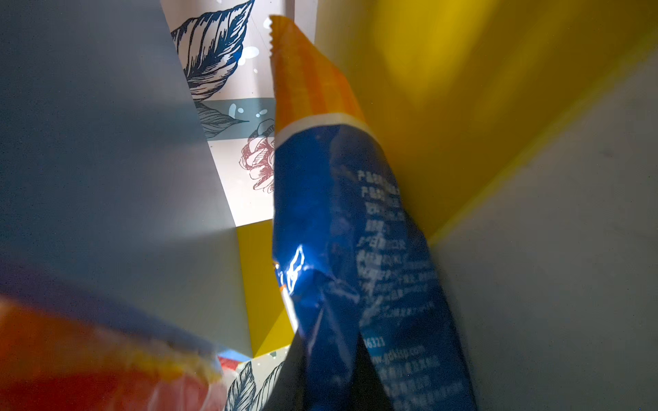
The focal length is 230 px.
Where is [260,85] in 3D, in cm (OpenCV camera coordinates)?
(-11.7, -19.1, 40.4)

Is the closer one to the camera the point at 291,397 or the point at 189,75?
the point at 291,397

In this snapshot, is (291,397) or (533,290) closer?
(291,397)

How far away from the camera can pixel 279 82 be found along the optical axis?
0.105 metres

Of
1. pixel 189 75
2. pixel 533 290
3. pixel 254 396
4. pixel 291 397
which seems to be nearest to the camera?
pixel 291 397

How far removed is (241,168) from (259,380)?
0.633 metres

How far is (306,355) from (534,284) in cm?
8.7

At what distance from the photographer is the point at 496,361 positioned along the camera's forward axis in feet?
0.353

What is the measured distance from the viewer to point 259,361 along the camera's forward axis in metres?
0.756

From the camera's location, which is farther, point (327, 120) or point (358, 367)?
point (327, 120)

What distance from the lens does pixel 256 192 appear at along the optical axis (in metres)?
0.627

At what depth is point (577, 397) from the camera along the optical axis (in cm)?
8.0

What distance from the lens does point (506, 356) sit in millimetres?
103

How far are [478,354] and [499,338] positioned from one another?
0.019 meters

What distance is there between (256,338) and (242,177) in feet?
1.156

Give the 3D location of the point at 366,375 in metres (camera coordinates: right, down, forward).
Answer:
(0.011, 0.045, 0.064)

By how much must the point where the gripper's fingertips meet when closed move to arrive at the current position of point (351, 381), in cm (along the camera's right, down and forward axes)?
(0.8, -0.4, -3.1)

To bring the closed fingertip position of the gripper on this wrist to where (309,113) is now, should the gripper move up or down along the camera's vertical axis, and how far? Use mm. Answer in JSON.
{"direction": "up", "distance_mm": 84}

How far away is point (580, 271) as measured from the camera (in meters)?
0.073

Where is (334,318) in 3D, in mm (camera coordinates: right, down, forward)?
(2, 32, 68)

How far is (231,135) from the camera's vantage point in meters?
0.468

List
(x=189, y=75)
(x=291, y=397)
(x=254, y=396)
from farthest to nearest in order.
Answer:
(x=254, y=396) → (x=189, y=75) → (x=291, y=397)

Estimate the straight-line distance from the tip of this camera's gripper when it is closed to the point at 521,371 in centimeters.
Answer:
8.4

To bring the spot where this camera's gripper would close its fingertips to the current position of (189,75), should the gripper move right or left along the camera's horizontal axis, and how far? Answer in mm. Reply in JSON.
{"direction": "left", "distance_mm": 216}

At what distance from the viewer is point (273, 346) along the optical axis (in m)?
0.331

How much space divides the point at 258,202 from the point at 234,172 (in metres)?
0.133
